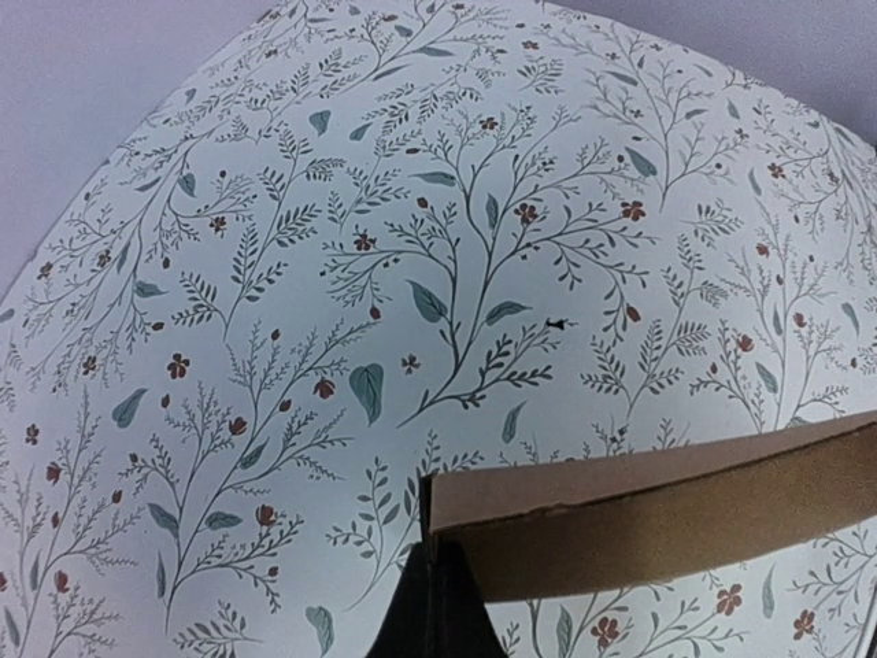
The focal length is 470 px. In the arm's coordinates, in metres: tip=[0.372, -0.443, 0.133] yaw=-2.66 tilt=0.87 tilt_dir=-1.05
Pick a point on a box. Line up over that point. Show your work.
Box: pixel (672, 514)
Where the gripper would land: (449, 542)
Error right in the image ≈ 0.053 m
Error up in the image ≈ 0.007 m
Image right, in the arm's axes = (cos(yaw), sin(yaw)) = (cos(-2.66), sin(-2.66)) = (-0.886, -0.463)
Image up, in the arm's axes = (-sin(yaw), cos(yaw)) = (0.463, -0.886)
Move = error right · image right + error up · image up = 0.053 · (-0.886, -0.463) + 0.007 · (0.463, -0.886) = (-0.044, -0.031) m
Target = tip + move = (0.372, -0.443) + (-0.044, -0.031) = (0.328, -0.474) m
Length of the move = √((-0.044)² + (-0.031)²) = 0.054 m
Already lined up (within 0.02 m)? 0.054 ≥ 0.02, so no
